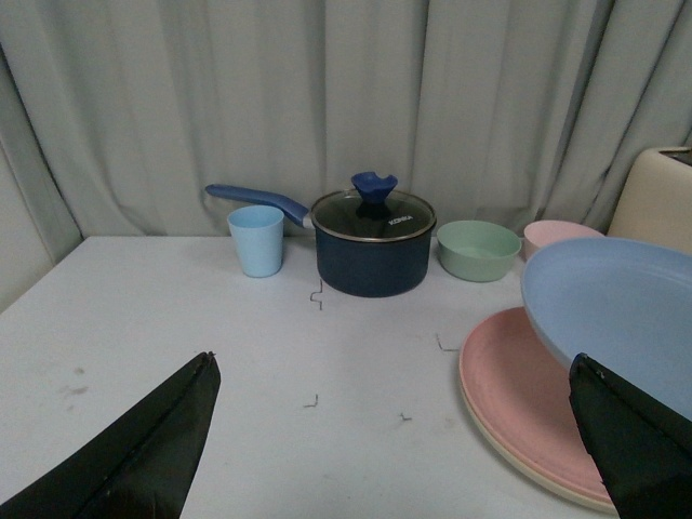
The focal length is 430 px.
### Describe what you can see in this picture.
A white table stands in front of grey curtains, with a cup, a lidded pot with a long handle, and some bowls towards the back. On the right, a gripper is next to a blue plate that is tilted above a pink one. Part of a cream-coloured object shows at the right edge.

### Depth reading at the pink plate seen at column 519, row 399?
The camera sees the pink plate seen at column 519, row 399 at a depth of 404 millimetres.

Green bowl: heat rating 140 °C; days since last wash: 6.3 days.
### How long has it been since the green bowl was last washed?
6.3 days

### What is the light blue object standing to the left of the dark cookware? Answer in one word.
Cup

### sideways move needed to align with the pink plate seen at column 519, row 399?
The arm's lateral step to align the jaws with the pink plate seen at column 519, row 399 is 155 millimetres right.

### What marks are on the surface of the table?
The white tabletop has a few short, dark, angular lines and some faint smudges.

